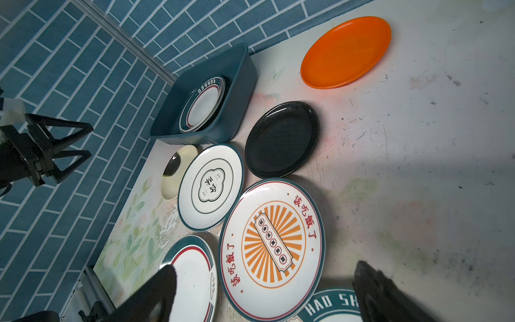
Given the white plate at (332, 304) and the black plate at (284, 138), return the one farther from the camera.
The black plate is more distant.
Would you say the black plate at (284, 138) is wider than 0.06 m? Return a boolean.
true
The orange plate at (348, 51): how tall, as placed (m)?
Its top is 0.017 m up.
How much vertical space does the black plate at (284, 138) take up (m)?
It's 0.020 m tall.
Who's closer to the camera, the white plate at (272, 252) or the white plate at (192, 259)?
I'd say the white plate at (272, 252).
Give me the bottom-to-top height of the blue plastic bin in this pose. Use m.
It stands 0.075 m high.
